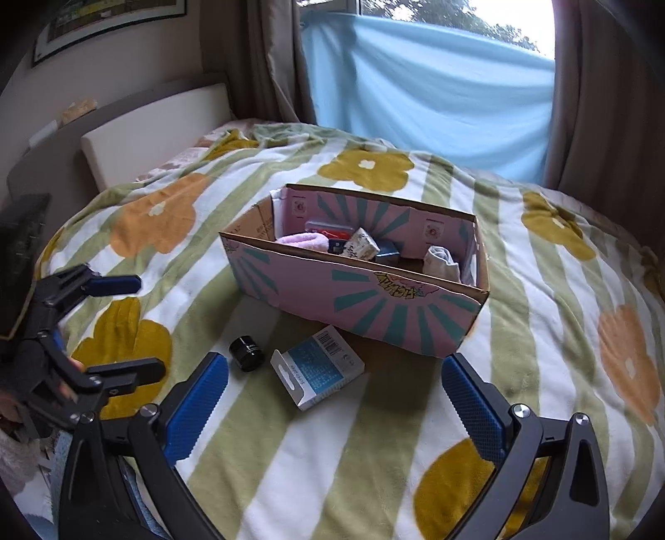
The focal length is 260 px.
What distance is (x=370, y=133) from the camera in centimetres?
101.9

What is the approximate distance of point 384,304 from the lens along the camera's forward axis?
258 mm

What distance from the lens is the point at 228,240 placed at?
0.298m

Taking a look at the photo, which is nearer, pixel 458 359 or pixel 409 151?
pixel 458 359

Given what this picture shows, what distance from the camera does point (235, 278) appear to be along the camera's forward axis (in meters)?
0.352

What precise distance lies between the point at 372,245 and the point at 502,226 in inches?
14.84

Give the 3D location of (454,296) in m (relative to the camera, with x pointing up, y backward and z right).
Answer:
(-0.011, -0.217, 0.112)

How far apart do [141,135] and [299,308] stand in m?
0.887

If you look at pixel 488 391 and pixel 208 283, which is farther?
pixel 208 283

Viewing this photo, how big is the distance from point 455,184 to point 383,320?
1.788ft

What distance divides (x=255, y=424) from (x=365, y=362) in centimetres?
14.6

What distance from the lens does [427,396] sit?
248 millimetres

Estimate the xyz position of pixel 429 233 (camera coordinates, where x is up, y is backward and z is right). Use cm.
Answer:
(7.6, -35.8, 14.5)

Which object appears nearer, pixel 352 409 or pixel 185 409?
pixel 185 409

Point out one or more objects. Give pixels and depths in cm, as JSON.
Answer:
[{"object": "box", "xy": [358, 299], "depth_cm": 26.8}, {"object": "white rolled sock", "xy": [443, 261], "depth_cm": 30.3}, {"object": "packet", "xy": [318, 368], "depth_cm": 26.9}]

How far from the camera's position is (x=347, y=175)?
0.616 m

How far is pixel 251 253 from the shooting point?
29.3cm

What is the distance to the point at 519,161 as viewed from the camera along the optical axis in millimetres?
764
